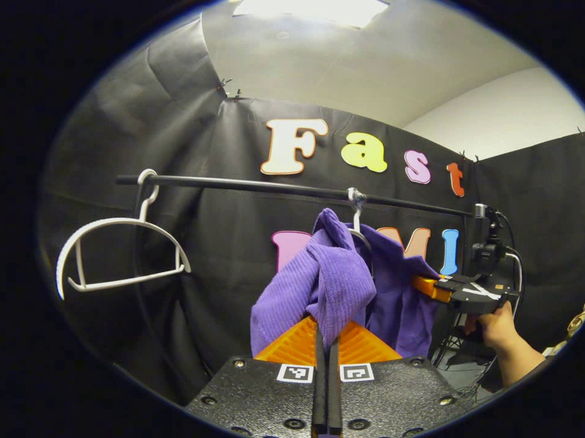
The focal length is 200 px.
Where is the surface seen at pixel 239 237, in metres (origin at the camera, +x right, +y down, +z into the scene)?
(-0.184, 0.070, 0.646)

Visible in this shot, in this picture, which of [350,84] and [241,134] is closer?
[241,134]

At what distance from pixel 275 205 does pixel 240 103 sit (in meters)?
0.663

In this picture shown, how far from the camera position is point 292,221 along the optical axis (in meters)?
0.685

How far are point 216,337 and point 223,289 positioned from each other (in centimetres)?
21.6

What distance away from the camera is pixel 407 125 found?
1921mm

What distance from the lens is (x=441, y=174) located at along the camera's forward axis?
2.777 feet

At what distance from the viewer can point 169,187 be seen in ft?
1.589

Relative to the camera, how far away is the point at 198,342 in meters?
0.508

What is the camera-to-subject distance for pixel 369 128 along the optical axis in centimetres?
84.6

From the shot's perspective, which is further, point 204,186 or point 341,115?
point 341,115

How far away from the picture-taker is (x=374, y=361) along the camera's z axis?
0.068 meters

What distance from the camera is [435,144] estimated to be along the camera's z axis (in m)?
0.903

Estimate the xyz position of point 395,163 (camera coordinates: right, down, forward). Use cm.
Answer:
(47.9, -30.6, 80.1)

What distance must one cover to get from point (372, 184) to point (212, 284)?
752 millimetres

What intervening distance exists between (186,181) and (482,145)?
1833 mm

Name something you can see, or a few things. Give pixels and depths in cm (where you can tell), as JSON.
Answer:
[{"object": "black cloth wall", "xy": [212, 243], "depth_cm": 61.7}, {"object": "white hanger", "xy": [358, 229]}, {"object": "purple ribbed garment", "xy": [328, 285]}, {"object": "black rail", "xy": [280, 188], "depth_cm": 30.2}]

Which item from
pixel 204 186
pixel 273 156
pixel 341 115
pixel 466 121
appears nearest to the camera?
pixel 204 186
